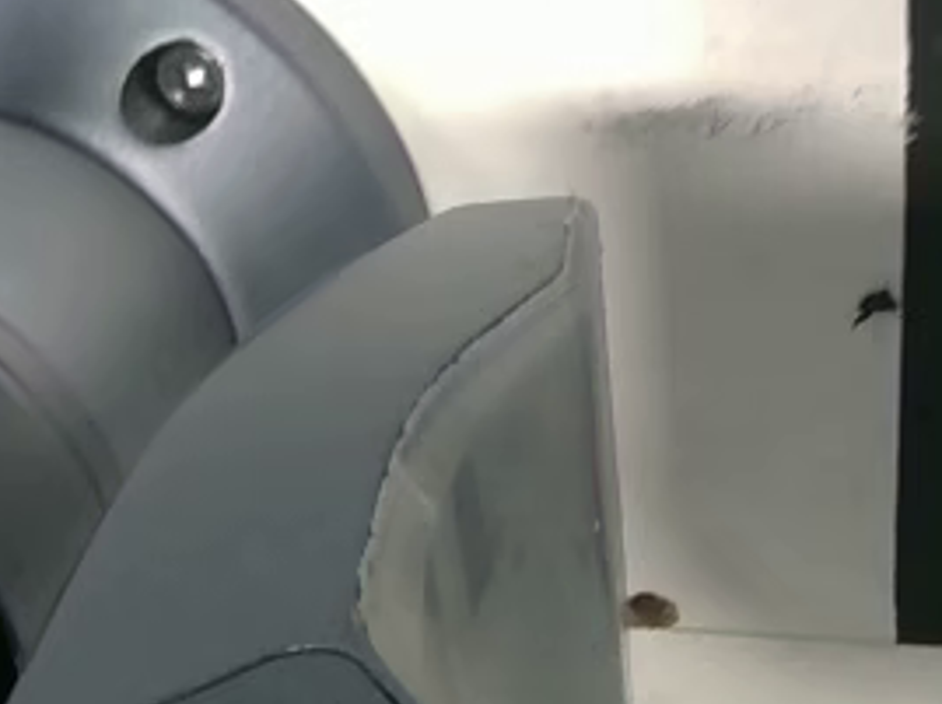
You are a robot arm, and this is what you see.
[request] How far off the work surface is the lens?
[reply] 16.1 cm.
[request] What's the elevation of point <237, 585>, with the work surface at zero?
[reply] 10.8 cm.
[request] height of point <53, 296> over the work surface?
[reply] 4.5 cm.
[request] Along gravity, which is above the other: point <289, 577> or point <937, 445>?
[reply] Point <289, 577>.
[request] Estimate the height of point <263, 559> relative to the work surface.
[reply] 10.7 cm.
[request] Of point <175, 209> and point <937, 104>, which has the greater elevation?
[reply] Point <175, 209>.
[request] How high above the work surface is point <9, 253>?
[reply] 4.4 cm.
